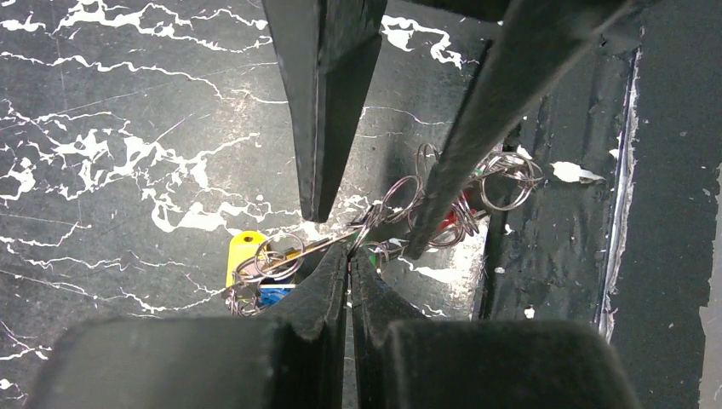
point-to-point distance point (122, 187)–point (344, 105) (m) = 0.214
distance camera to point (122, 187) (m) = 0.249
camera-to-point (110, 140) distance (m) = 0.254
